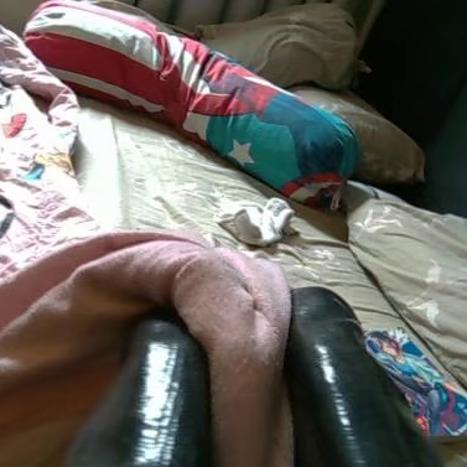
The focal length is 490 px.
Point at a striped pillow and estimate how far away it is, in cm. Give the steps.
Pixel: (195, 88)
Edges: (176, 126), (213, 51)
Apparent span = √((213 - 176)² + (126 - 51)²) = 84 px
Real span ≈ 19.8 cm
Depth = focal length × real span / apparent span = 490 × 19.8 / 84 = 115.5 cm
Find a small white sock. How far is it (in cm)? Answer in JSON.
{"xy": [258, 224], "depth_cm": 92.0}
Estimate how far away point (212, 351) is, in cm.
6.9
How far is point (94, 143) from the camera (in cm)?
100.8
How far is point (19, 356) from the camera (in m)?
0.102
